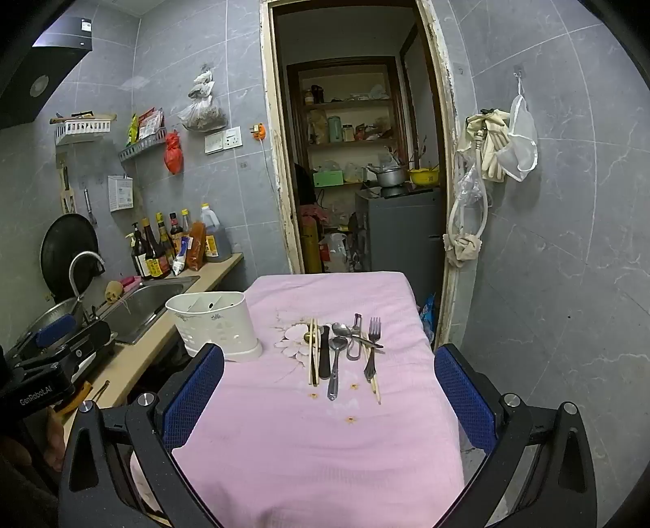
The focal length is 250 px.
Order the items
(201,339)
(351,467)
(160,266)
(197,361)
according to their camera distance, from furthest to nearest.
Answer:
(160,266) > (201,339) > (351,467) > (197,361)

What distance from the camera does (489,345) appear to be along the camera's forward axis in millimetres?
881

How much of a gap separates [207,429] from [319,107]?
2.31 metres

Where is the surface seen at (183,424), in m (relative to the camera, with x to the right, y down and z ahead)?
(-0.050, 0.052, 0.064)

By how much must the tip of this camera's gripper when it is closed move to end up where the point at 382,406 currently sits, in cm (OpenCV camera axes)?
(8.1, 16.0, 19.6)

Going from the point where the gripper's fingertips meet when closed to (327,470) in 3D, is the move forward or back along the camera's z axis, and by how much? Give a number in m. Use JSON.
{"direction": "forward", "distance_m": 0.110}

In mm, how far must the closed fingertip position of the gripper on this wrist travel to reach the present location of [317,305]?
488

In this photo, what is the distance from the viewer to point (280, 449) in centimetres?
27.2

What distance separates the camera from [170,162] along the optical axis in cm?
81.9

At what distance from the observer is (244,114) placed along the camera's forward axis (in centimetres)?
81.3

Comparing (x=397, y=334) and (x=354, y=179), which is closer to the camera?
(x=397, y=334)

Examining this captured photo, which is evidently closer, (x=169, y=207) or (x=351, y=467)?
(x=351, y=467)

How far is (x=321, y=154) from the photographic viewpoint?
6.849ft

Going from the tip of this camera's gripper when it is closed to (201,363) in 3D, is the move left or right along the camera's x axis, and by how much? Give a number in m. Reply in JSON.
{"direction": "left", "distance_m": 0.051}

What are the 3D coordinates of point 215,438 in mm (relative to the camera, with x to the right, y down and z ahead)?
(-166, 244, 284)

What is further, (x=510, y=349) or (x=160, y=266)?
(x=160, y=266)

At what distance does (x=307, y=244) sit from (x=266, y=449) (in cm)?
170.6

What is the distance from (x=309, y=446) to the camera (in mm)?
275

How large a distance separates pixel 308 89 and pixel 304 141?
1.798 feet

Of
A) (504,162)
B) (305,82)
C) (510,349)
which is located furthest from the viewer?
(305,82)

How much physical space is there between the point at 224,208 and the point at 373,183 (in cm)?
141.7

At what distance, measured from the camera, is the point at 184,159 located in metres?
0.89

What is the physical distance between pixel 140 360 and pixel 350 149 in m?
2.20

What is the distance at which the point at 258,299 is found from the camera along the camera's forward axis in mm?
665

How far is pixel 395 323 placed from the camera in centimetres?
51.7

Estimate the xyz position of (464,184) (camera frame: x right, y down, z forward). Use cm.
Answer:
(48.8, -31.7, 74.5)

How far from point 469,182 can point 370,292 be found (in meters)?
0.55
